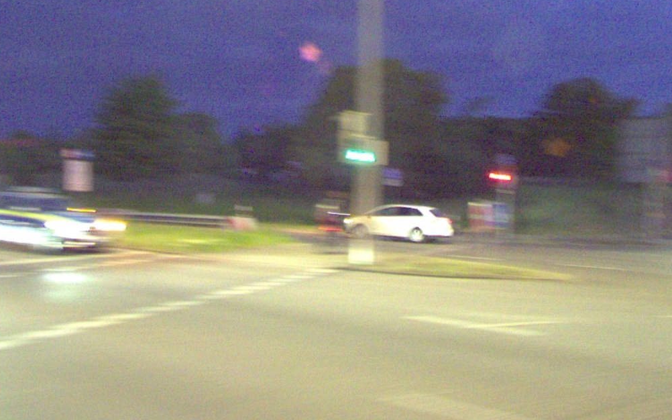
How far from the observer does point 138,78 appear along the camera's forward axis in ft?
148

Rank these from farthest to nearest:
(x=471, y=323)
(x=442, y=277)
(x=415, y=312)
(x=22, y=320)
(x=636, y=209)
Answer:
1. (x=636, y=209)
2. (x=442, y=277)
3. (x=415, y=312)
4. (x=471, y=323)
5. (x=22, y=320)

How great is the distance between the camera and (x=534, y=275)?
14368 mm

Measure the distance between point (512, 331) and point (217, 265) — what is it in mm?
7603

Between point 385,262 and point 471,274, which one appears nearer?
point 471,274

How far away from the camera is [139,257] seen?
15.2 m

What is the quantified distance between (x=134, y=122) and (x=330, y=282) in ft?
113

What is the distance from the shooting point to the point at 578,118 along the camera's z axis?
66150 mm

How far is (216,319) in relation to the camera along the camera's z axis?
314 inches

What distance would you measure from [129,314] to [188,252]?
8847 millimetres

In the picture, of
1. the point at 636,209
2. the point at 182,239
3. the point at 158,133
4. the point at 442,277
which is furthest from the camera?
the point at 636,209

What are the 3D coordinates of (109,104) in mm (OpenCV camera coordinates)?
(-15676, -7062, 44450)

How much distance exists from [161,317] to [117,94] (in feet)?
132

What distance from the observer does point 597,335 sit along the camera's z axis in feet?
27.3

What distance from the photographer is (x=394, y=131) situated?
4571cm

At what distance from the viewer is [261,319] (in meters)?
8.12

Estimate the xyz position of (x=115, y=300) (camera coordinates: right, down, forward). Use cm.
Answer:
(-305, 121, 889)

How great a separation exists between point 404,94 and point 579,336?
122 feet

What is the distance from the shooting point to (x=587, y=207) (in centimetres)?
4155

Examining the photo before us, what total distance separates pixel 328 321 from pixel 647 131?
34801mm

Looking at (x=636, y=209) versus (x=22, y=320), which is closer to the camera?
(x=22, y=320)

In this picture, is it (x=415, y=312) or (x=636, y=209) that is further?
(x=636, y=209)

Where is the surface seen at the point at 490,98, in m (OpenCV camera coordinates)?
(11.30, -8.07, 52.48)
